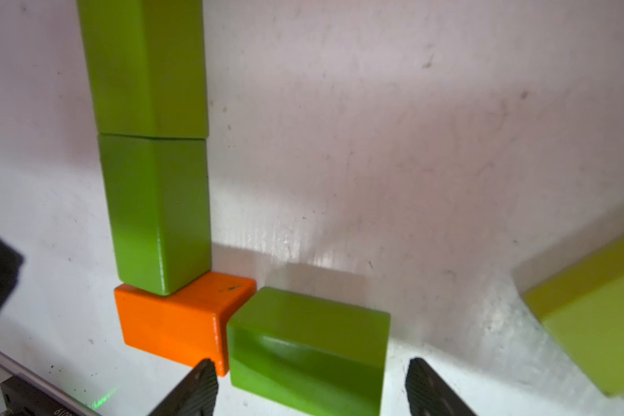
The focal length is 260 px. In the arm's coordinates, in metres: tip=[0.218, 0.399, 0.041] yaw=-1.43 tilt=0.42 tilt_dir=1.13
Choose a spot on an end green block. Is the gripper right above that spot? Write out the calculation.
End green block: at (309, 335)
Spot straight below the gripper: (318, 371)
Error right in the picture ≈ -0.006 m
Error up in the picture ≈ 0.009 m
Picture right, in the arm's axes = (cos(yaw), sin(yaw)) = (cos(-1.43), sin(-1.43)) = (0.140, -0.990)
Picture up, in the arm's axes = (-sin(yaw), cos(yaw)) = (0.990, 0.140)
Move = error right × picture right + error up × picture up = -0.006 × (0.140, -0.990) + 0.009 × (0.990, 0.140) = (0.008, 0.007) m
Target = tip + move = (0.218, 0.399) + (0.008, 0.007) = (0.226, 0.406) m
Length of the move = √(0.008² + 0.007²) = 0.011 m
Lined up (within 0.02 m)? 0.011 < 0.02, so yes
